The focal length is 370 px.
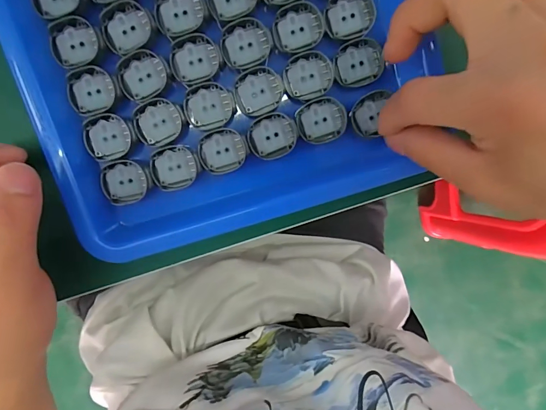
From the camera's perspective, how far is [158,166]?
219mm

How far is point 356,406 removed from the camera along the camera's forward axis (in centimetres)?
23.3

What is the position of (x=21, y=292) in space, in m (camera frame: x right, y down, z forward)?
(-0.114, 0.039, 0.168)

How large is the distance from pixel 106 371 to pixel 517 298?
3.347 ft

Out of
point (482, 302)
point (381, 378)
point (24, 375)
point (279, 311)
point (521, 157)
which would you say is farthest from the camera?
point (482, 302)

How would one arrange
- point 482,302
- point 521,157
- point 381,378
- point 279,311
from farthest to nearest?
point 482,302, point 279,311, point 381,378, point 521,157

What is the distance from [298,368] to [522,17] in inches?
9.50

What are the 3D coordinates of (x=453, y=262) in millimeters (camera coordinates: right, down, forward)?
(463, 147, 953)

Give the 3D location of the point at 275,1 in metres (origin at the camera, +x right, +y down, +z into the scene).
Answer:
(0.001, -0.114, 0.208)

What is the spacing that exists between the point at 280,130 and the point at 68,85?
4.76 inches

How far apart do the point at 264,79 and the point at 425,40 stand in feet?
0.294

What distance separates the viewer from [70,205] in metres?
0.204

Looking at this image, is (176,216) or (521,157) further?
(176,216)

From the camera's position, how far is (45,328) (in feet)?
0.628

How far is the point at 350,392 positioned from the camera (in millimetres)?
240

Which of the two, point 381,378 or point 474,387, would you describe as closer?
point 381,378

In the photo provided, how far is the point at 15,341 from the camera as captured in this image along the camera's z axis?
0.173 m

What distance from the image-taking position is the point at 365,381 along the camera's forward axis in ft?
0.779

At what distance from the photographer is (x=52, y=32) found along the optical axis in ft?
0.658

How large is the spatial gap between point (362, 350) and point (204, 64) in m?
0.213

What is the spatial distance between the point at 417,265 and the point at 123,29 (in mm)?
943

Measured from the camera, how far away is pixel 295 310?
0.338 meters
